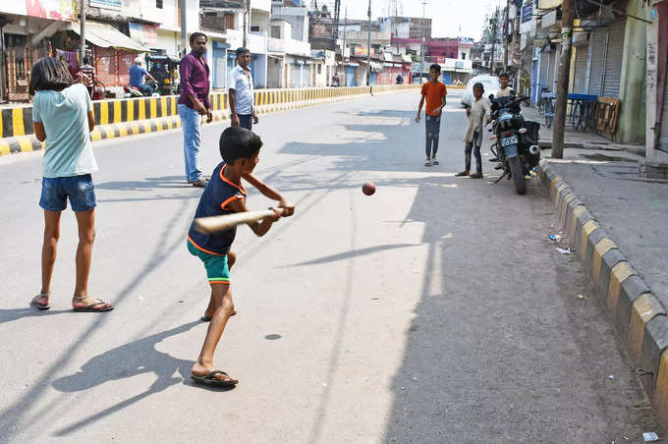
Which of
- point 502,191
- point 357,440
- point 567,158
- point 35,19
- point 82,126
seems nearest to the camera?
point 357,440

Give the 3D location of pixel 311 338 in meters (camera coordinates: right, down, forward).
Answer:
(-0.13, 0.70, 4.24)

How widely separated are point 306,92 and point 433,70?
2110 cm

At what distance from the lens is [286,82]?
202 ft

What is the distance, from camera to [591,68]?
21.0 meters

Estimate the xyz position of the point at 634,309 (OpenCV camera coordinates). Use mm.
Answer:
(1787, 523, 4227)

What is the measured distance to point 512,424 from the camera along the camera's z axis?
3.27 meters

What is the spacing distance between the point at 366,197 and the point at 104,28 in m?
25.0

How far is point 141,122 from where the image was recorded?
16.5 meters

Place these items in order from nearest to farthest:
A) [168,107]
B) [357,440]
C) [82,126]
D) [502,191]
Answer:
[357,440] → [82,126] → [502,191] → [168,107]

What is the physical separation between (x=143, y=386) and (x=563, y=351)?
2398 millimetres

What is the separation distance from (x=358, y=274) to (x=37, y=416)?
2.88 meters

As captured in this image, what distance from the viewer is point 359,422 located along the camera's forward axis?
3.24 m

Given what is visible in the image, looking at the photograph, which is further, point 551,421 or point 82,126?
point 82,126

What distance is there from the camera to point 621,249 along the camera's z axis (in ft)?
18.1

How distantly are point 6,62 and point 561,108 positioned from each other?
64.6 feet

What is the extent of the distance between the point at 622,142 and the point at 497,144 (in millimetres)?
6555

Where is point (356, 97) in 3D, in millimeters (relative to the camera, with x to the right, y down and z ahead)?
(1452, -8162, 46625)

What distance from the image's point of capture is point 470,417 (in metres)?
3.32

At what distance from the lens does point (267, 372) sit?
12.3 feet

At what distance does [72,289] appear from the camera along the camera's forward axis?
5.02 m

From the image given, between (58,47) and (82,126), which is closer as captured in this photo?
(82,126)
